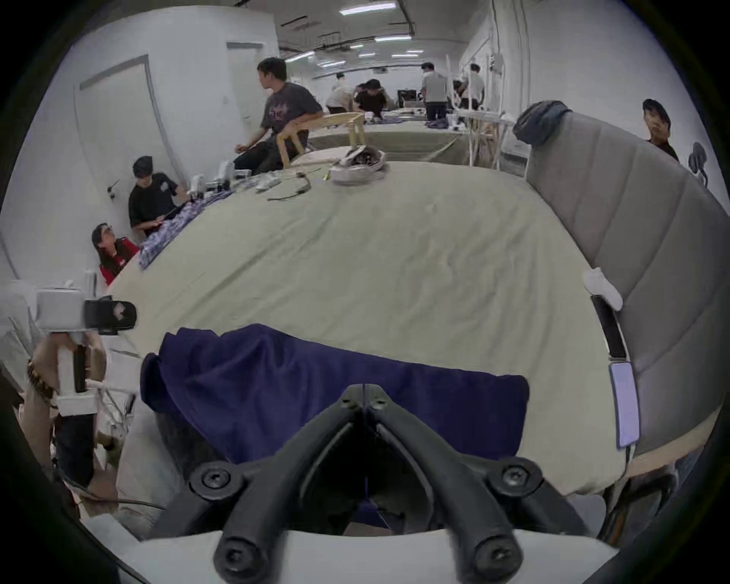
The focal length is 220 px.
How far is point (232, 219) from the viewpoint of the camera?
0.694m

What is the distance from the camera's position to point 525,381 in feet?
0.753

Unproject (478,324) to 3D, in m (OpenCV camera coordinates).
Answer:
(0.179, 0.050, 0.308)

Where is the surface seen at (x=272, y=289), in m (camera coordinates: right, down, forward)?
(-0.187, -0.007, 0.410)

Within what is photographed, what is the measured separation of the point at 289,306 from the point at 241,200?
2.556ft

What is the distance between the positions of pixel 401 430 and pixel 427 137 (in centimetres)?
214.2

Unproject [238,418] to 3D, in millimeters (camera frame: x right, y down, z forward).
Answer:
(-169, 168, 226)

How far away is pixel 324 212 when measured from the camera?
597 millimetres

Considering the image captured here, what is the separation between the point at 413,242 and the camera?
1.504 feet

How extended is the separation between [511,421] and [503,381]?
0.182ft

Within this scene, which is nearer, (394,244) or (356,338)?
(356,338)

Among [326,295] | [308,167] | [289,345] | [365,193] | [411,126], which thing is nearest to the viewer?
[289,345]

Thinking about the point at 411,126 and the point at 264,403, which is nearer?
the point at 264,403

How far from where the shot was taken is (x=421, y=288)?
1.218ft

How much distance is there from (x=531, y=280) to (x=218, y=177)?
150.4 cm

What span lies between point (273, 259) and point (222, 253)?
20.9 centimetres

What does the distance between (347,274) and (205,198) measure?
3.852 feet

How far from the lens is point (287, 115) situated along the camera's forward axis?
3.885ft

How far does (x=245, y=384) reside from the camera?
0.260m

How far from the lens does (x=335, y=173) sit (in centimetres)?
72.8

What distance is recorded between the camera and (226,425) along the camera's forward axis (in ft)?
0.706

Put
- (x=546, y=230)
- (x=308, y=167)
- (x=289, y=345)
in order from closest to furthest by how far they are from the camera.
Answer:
(x=289, y=345) < (x=546, y=230) < (x=308, y=167)

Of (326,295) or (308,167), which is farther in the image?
(308,167)
